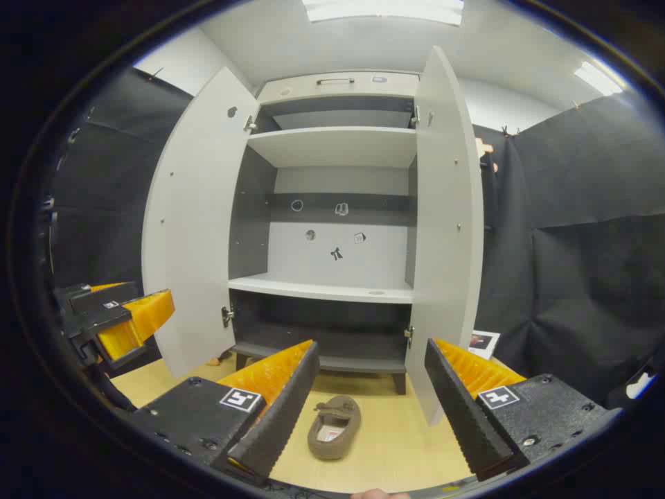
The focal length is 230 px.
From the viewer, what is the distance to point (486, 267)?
2.791 feet

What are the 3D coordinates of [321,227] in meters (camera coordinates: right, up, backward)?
(-0.037, 0.083, -0.743)

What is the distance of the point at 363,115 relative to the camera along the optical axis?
58.5cm

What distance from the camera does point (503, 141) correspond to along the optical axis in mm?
833

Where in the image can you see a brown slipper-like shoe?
(334,426)

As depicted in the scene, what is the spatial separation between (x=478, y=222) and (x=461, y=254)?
44 millimetres

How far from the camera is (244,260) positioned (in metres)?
0.618

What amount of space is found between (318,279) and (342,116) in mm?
628

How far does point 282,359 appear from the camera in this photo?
0.118 m

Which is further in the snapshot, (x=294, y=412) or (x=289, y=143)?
(x=289, y=143)

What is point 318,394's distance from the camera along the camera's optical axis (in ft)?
1.471

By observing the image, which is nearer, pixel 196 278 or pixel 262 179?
pixel 196 278

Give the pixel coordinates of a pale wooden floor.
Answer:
[400, 443]

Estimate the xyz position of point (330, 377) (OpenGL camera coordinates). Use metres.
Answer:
(-0.021, -0.407, -0.531)

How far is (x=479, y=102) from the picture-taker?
0.867 meters

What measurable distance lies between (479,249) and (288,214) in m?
0.673

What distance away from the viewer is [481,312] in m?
0.855

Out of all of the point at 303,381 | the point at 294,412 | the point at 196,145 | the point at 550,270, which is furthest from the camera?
the point at 550,270

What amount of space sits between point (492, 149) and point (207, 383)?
136.9 centimetres

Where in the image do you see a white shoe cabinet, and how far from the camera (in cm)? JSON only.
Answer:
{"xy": [330, 149], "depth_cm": 59.8}
